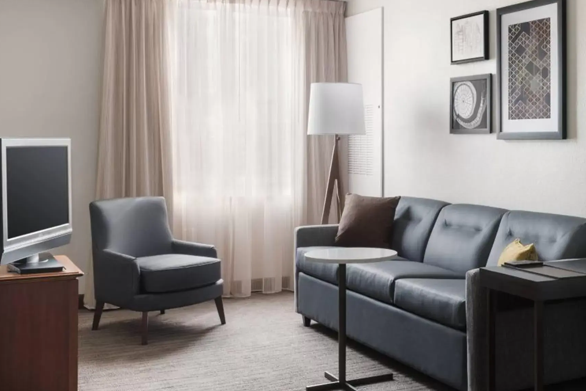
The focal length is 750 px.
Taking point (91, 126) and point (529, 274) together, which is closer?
point (529, 274)

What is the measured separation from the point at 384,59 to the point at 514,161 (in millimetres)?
1789

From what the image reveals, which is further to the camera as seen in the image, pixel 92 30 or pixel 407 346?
pixel 92 30

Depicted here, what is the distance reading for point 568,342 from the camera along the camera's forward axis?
11.2 feet

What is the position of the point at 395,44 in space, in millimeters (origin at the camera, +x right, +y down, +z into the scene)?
(787, -1158, 5688)

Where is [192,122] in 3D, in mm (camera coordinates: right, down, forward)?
(-777, -569, 5978)

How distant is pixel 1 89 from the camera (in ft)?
18.1

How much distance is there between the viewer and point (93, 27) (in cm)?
578

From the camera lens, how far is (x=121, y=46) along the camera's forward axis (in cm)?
572

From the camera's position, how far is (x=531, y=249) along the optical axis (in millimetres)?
3532

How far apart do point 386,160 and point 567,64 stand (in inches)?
81.2

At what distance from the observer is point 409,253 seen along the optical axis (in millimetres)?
4817

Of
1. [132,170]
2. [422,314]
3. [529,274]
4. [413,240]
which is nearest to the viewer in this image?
[529,274]

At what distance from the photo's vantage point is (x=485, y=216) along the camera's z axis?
4314 mm

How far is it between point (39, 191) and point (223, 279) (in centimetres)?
237

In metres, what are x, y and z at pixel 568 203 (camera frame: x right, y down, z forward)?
(1.50, 0.04, 3.98)

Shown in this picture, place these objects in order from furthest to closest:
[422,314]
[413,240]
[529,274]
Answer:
[413,240] > [422,314] > [529,274]

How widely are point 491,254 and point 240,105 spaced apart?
2.76 meters

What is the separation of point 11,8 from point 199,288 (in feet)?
8.03

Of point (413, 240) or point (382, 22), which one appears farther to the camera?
point (382, 22)

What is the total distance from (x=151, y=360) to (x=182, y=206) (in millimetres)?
1835

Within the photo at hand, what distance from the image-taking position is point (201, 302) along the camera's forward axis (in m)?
4.97

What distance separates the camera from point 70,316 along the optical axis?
11.9 ft
